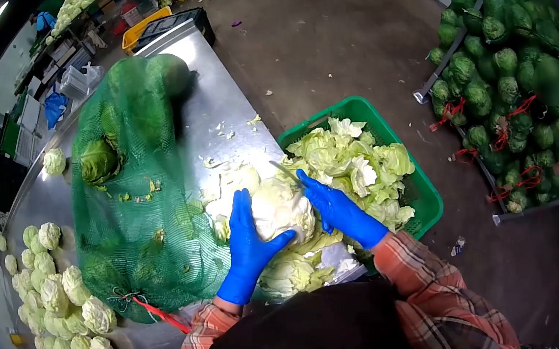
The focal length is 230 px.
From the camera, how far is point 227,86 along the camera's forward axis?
646 millimetres

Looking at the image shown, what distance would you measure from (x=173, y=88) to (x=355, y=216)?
0.58m

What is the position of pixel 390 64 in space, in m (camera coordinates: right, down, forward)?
(0.890, -0.894, 1.513)

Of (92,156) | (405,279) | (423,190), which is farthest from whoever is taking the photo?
(423,190)

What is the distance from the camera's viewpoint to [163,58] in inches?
20.61

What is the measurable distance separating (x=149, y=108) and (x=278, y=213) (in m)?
0.44

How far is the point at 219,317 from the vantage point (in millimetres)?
293

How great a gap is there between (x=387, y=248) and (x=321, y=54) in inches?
65.00

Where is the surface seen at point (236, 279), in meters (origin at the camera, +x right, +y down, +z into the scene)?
(-0.071, 0.171, 0.338)

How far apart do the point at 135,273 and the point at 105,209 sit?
29.3 centimetres

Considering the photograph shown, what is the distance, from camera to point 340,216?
1.168 ft

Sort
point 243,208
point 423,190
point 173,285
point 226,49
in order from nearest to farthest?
point 243,208 < point 173,285 < point 423,190 < point 226,49

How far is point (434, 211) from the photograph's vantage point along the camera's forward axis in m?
0.68

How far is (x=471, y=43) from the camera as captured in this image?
2.131 ft

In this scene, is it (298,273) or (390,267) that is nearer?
(390,267)

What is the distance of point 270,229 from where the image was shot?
0.39 metres

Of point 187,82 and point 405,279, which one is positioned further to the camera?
point 187,82

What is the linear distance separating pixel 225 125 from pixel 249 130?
0.237ft

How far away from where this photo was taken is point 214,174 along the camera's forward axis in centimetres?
56.7

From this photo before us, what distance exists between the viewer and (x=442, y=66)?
1.02 m

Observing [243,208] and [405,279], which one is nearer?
[405,279]

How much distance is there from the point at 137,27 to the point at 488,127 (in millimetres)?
3102

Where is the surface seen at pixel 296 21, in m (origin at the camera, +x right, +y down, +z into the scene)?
(0.139, -1.412, 1.742)
